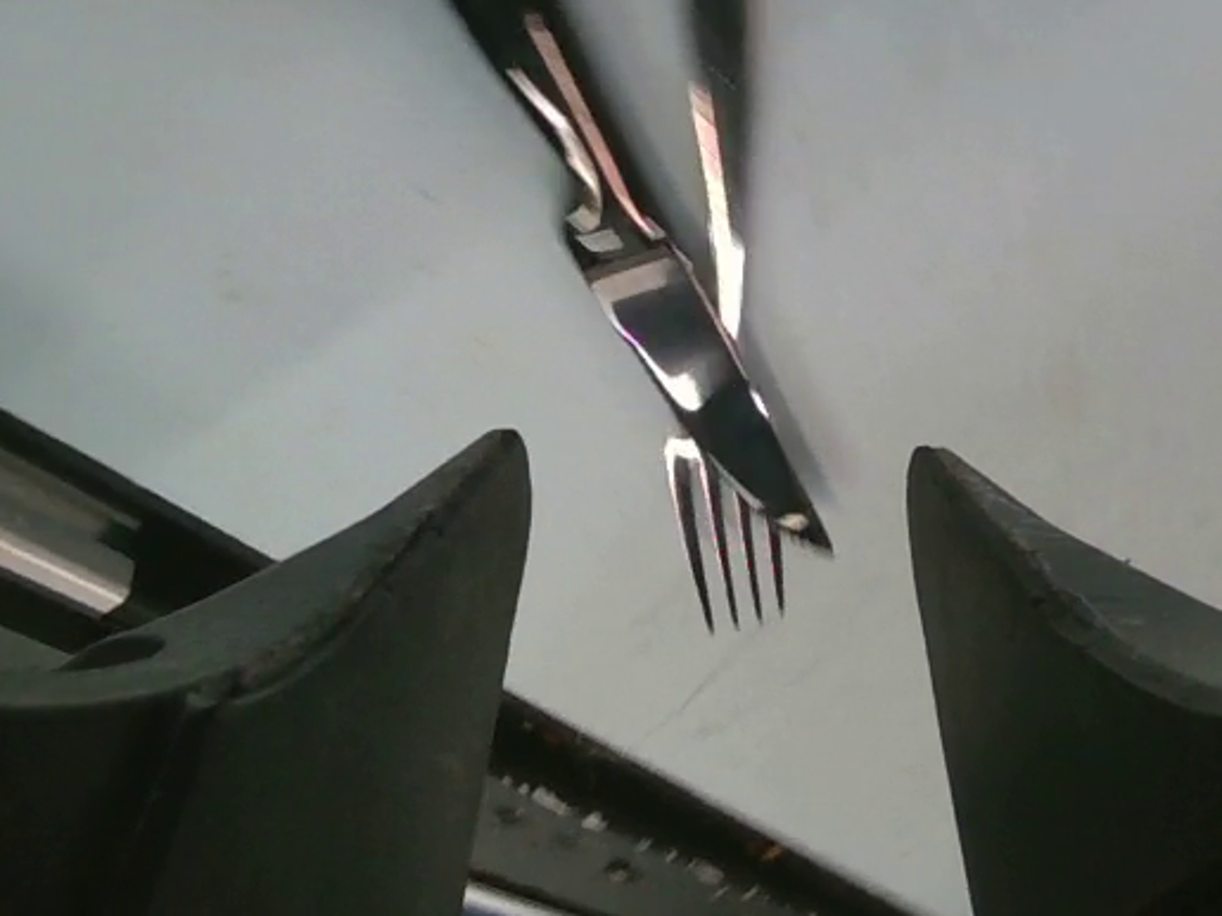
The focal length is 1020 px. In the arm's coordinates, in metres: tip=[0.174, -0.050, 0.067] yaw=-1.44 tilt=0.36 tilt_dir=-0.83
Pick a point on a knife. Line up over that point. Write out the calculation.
Knife: pixel (658, 312)
Where the gripper would land: (617, 252)
Gap right in the picture: about 0.007 m
Gap up in the picture: about -0.016 m
Picture right, in the arm's axes = (cos(yaw), sin(yaw)) = (cos(-1.44), sin(-1.44)) = (0.130, -0.991)
Picture up, in the arm's axes = (-sin(yaw), cos(yaw)) = (0.991, 0.130)
Move = gap right * picture right + gap up * picture up = 0.007 * (0.130, -0.991) + (-0.016) * (0.991, 0.130) = (-0.015, -0.009) m
Goal = tip + move = (0.174, -0.050) + (-0.015, -0.009) = (0.159, -0.059) m
Distance to move = sqrt((-0.015)^2 + (-0.009)^2) = 0.017 m
Lined up to begin with (within 0.02 m)? 0.017 < 0.02, so yes
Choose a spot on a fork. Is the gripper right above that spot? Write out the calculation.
Fork: pixel (741, 556)
Where the gripper would land: (617, 252)
Gap right in the picture: about 0.027 m
Gap up in the picture: about -0.103 m
Picture right, in the arm's axes = (cos(yaw), sin(yaw)) = (cos(-1.44), sin(-1.44)) = (0.130, -0.991)
Picture up, in the arm's axes = (-sin(yaw), cos(yaw)) = (0.991, 0.130)
Move = gap right * picture right + gap up * picture up = 0.027 * (0.130, -0.991) + (-0.103) * (0.991, 0.130) = (-0.099, -0.040) m
Goal = tip + move = (0.174, -0.050) + (-0.099, -0.040) = (0.075, -0.090) m
Distance to move = sqrt((-0.099)^2 + (-0.040)^2) = 0.107 m
Lined up (within 0.02 m)? 0.107 >= 0.02, so no
